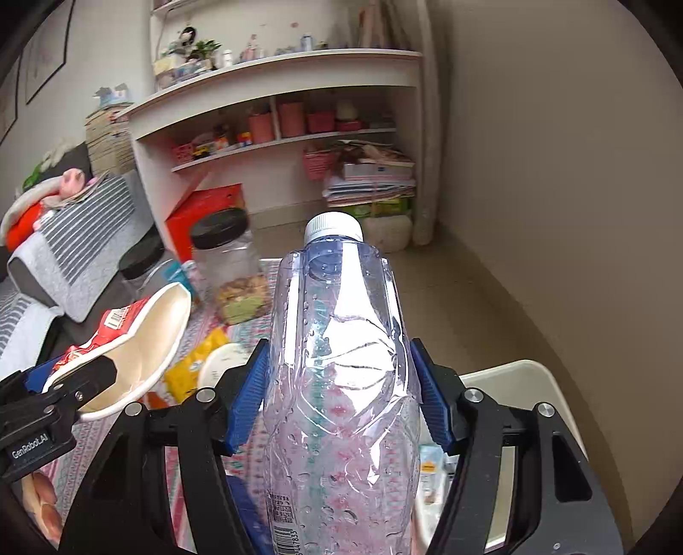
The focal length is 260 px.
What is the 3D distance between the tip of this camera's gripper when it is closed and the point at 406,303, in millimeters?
684

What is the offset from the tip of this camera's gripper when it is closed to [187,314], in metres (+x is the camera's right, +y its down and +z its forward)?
(-0.111, -0.011, 0.033)

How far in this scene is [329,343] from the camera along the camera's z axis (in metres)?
0.097

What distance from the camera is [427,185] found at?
2.723ft

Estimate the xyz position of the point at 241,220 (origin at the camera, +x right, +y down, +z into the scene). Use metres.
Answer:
(-0.140, -0.082, 0.340)

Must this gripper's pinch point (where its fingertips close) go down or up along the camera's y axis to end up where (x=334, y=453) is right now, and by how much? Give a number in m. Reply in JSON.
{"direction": "down", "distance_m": 0.020}

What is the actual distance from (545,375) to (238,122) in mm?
1250

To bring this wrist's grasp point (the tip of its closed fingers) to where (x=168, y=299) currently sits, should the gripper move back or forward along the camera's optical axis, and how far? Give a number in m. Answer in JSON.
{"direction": "forward", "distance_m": 0.028}

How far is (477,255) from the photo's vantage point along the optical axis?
0.784 m

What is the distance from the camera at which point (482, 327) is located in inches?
26.33

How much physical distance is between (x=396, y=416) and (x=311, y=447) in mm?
31

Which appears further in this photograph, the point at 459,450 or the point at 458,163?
the point at 458,163

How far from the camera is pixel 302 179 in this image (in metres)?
1.185

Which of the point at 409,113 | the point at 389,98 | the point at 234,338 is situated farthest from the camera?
the point at 389,98

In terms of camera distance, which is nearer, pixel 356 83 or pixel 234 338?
pixel 234 338

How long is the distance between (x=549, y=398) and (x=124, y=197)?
137.3 cm

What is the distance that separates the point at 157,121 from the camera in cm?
56.8

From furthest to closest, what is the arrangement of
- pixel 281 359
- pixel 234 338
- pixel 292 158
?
pixel 292 158 → pixel 234 338 → pixel 281 359

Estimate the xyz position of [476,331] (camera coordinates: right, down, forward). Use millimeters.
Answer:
(379, 149, 661)

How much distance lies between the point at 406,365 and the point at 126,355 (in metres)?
0.156

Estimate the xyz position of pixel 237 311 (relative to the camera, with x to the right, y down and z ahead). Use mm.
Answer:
(-167, 51, 393)

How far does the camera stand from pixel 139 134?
57.2cm

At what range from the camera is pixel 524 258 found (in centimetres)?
56.3

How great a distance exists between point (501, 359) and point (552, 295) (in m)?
0.215

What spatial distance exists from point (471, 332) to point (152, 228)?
135.8cm

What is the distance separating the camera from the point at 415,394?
0.296 feet

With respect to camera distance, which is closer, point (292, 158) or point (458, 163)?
point (458, 163)
